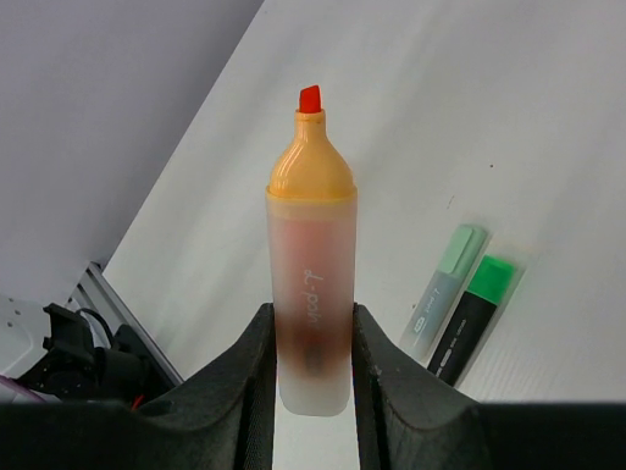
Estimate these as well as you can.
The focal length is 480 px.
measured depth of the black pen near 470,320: 13.8 inches
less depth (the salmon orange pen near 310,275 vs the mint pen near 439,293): The salmon orange pen
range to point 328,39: 25.1 inches
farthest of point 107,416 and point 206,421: Point 206,421
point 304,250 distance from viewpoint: 4.8 inches
